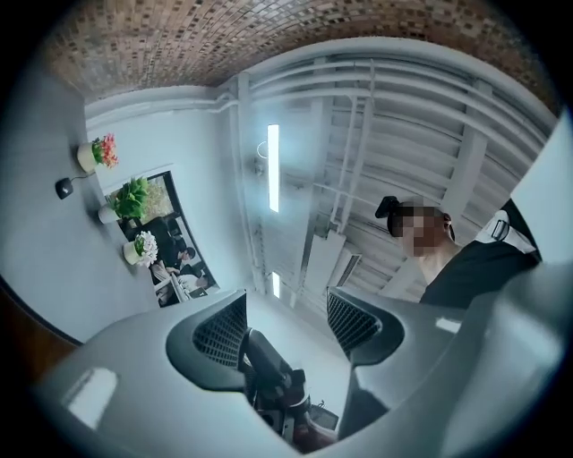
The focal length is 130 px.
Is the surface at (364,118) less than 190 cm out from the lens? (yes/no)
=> yes
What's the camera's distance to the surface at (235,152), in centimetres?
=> about 199 cm
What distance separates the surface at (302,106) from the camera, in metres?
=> about 1.47 m
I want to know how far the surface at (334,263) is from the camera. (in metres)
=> about 1.94 m
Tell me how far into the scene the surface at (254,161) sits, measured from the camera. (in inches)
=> about 99 in
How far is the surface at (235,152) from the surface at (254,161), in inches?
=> about 22 in
